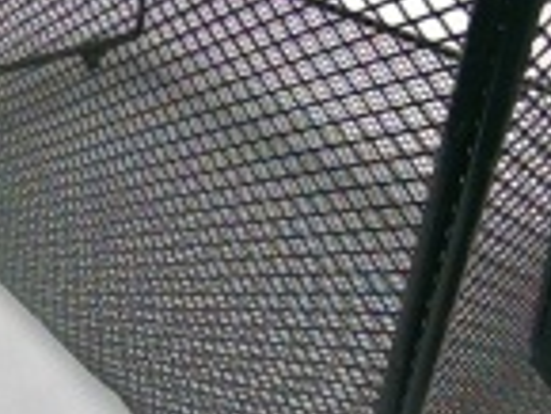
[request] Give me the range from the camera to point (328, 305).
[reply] Roughly 0.142 m.
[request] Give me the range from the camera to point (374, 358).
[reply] Roughly 0.136 m.
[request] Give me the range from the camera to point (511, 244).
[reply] Roughly 0.128 m.
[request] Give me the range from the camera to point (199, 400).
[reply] Roughly 0.191 m.
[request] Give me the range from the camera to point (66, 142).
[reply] Roughly 0.201 m.
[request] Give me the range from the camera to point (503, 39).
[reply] Roughly 0.099 m.
